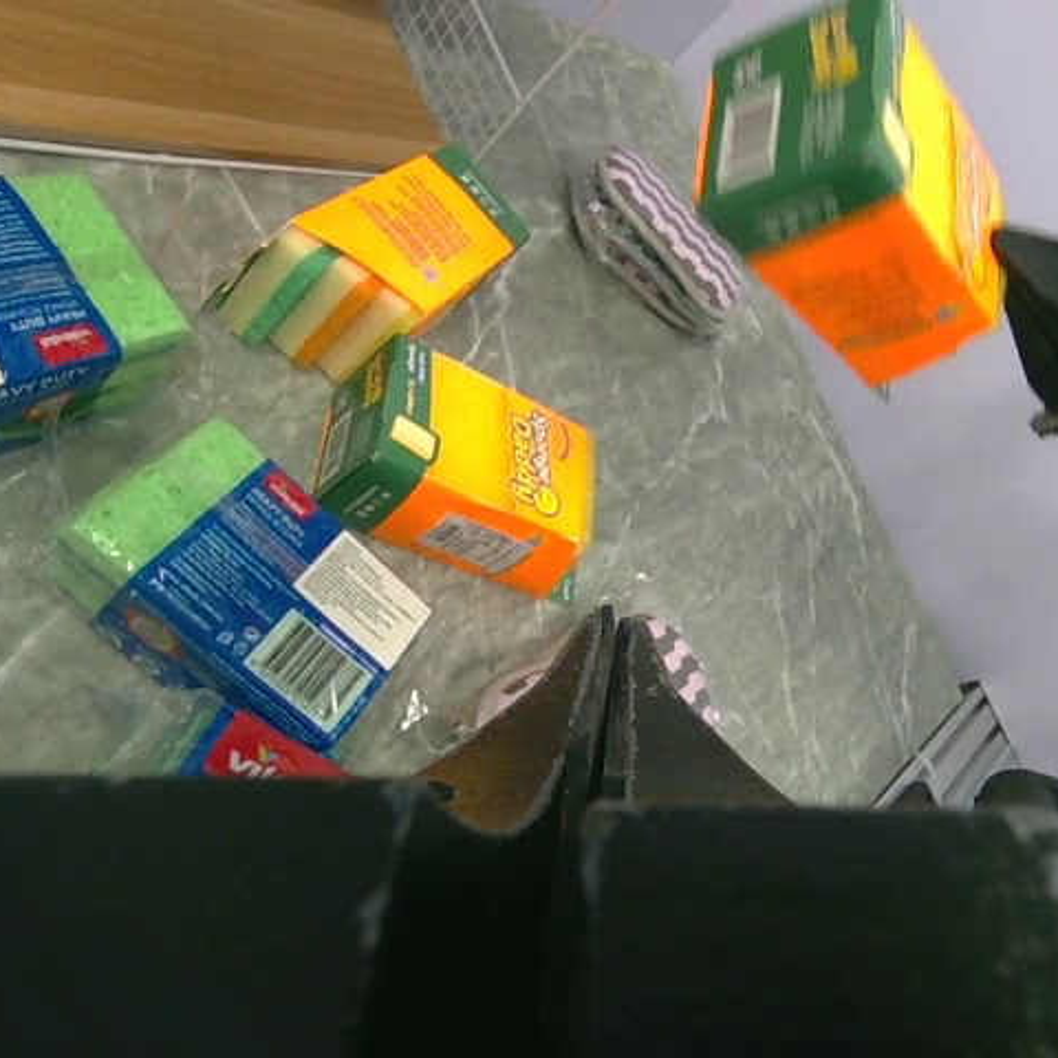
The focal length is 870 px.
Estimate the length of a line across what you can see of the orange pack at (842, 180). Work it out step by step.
Real size ≈ 14.1 cm
Edge pixels: (759, 38), (944, 356)
Size in the image = sqrt((944 - 759)^2 + (356 - 38)^2) = 368 px
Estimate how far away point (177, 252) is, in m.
0.41
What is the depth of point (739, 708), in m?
0.58
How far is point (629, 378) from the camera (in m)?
0.63
